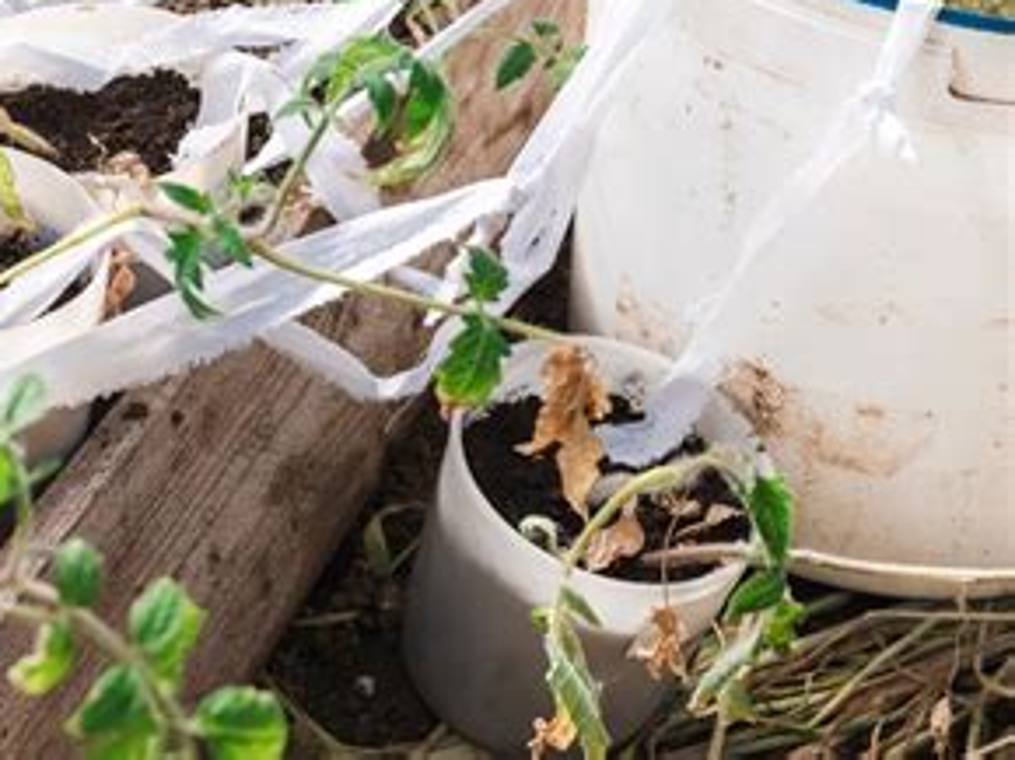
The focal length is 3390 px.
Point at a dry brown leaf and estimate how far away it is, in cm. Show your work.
Pixel: (572, 422)
Edge pixels: (568, 348), (579, 513)
Size in the image = √((579 - 568)² + (513 - 348)²) = 165 px
Physical size ≈ 4.4 cm
Depth = focal length · physical size / size in the image = 3390 · 4.4 / 165 = 90.4 cm
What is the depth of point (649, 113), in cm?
97.8
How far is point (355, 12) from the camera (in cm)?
100.8
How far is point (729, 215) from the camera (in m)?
0.970
